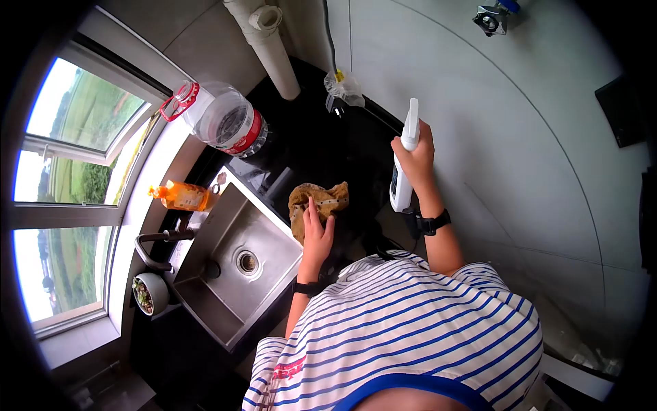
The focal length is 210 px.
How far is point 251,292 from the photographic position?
0.86 meters

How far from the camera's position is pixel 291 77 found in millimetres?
541

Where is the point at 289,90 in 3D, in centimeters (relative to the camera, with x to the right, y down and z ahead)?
(-15.2, -42.6, 58.8)

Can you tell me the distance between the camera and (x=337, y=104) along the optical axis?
41.2 cm

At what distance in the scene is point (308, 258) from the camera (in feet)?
1.50

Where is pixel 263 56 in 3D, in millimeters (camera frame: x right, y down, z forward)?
(-195, -442, 417)

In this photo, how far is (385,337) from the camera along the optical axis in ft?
0.67

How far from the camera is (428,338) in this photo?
0.18 metres

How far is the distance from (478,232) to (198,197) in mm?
980

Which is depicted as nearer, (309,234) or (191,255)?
(309,234)

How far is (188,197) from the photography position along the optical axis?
0.57m

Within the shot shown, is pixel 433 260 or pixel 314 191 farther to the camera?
pixel 314 191

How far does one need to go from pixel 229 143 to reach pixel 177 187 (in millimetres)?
222

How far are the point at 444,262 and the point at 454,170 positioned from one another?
0.31 m

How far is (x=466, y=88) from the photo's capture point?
372mm

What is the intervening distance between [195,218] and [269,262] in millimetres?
364

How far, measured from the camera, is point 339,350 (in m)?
0.21

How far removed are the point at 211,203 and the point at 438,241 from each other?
2.390 ft

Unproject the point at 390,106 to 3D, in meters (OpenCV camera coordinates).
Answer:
(0.159, -0.326, 0.527)

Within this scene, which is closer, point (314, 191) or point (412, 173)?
point (412, 173)

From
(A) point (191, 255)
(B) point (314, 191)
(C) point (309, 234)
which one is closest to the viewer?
(C) point (309, 234)

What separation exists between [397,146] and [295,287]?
358 millimetres

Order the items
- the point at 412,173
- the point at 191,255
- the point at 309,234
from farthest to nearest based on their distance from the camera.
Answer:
the point at 191,255, the point at 309,234, the point at 412,173
